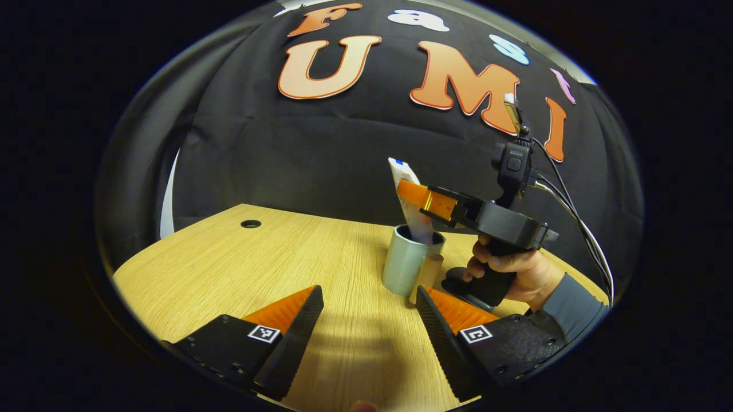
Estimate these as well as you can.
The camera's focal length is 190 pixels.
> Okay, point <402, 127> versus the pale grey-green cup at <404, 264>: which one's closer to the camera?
the pale grey-green cup at <404, 264>
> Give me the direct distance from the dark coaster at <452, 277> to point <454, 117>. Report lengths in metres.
about 0.466 metres
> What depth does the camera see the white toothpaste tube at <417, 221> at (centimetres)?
about 24.0 centimetres
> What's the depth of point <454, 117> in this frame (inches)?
about 16.4 inches
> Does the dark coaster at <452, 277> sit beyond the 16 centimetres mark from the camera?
yes
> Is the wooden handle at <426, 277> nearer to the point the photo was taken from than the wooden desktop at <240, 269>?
yes
